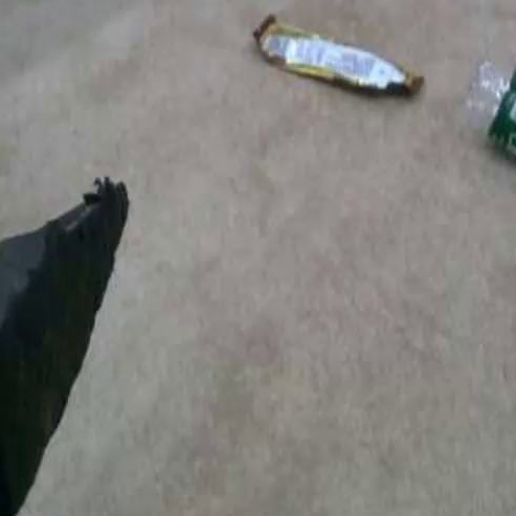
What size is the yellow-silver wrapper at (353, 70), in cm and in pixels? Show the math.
Actual size ≈ 20.6 cm
Opposite edges: (253, 33), (414, 93)
Size in pixels = √((414 − 253)² + (93 − 33)²) = 172 px
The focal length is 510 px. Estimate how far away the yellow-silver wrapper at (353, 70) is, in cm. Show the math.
Depth = focal length × actual size / size in pixels = 510 × 20.6 / 172 = 61.1 cm
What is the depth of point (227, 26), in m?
0.67
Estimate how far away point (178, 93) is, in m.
0.58
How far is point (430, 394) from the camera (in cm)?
37.1
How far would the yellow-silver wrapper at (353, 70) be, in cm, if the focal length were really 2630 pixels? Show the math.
Depth = focal length × actual size / size in pixels = 2630 × 20.6 / 172 = 315.0 cm
